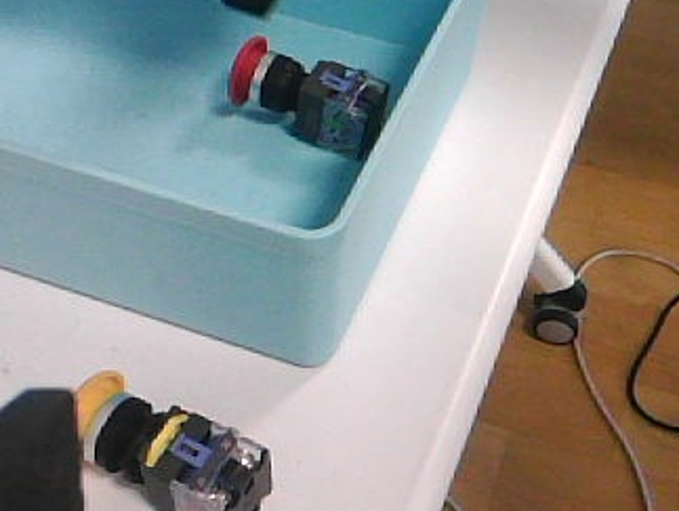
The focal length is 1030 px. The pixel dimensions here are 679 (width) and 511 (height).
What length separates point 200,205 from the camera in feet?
1.24

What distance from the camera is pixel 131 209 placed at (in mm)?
397

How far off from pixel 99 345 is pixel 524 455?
96.4 cm

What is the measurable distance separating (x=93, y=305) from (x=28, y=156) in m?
0.09

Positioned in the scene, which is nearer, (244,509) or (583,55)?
(244,509)

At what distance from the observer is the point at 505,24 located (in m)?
0.58

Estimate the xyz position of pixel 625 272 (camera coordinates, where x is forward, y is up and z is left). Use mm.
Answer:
(1538, -26, -431)

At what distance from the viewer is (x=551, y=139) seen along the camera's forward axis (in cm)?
52.0

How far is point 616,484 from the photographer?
1.31 meters

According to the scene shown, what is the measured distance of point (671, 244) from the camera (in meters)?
1.58

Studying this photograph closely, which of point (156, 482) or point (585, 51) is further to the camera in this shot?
point (585, 51)

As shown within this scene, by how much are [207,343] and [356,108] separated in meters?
0.14

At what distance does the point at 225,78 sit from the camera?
1.800 ft

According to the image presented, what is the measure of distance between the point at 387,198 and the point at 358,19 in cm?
18.0

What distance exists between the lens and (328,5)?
0.58m

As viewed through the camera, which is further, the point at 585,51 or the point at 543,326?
the point at 543,326

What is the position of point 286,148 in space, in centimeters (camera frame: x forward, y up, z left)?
(51.8, 5.4, 2.6)
